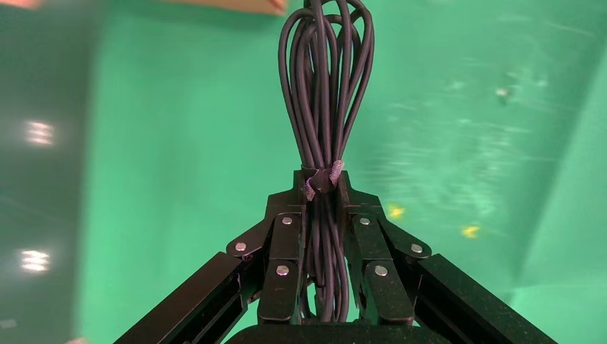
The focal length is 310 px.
Prompt: Let me know the depth of pixel <154, 163>. [centimeters] Just the number.
Response: 32.2

Prompt: What's the range from the camera to pixel <569, 96>? [centimeters] Just the number.
Response: 22.8

Prompt: Quick one: depth of pixel <449, 112>? [centimeters] Just the number.
Response: 24.9

Prompt: Is pixel <520, 145> further back in the scene than pixel <222, 24>? (Y/N)
Response: N

Prompt: Pixel <477, 213> — depth? [centimeters] Just the number.
Response: 25.9

Prompt: Say the depth of pixel <249, 107>. [centimeters] Just the number.
Response: 28.8

Prompt: Tell me the distance between pixel <449, 112> and pixel <520, 145>. [centimeters] Just the number.
Response: 5.9

